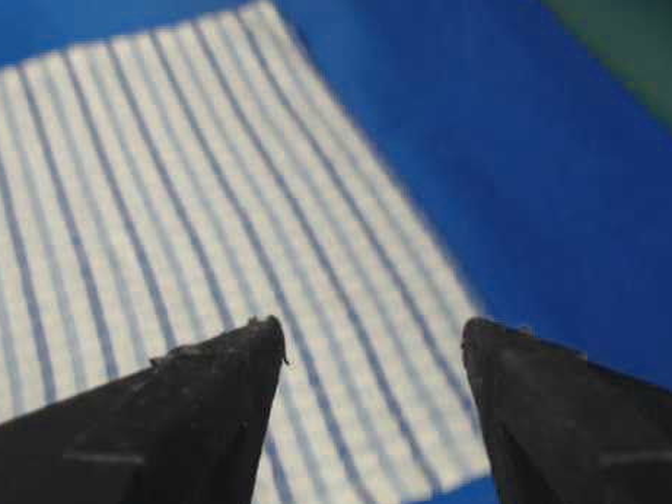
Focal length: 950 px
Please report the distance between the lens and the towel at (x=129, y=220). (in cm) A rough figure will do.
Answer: I'd say 49 centimeters.
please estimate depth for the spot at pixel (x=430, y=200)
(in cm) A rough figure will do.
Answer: 49 centimeters from the camera.
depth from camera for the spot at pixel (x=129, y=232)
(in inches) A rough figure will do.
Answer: It's 19 inches away.
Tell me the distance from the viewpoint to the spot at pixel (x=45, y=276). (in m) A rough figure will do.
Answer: Depth: 0.46 meters.
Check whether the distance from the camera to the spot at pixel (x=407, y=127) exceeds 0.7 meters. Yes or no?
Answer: no
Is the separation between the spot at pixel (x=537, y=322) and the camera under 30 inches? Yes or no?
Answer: yes
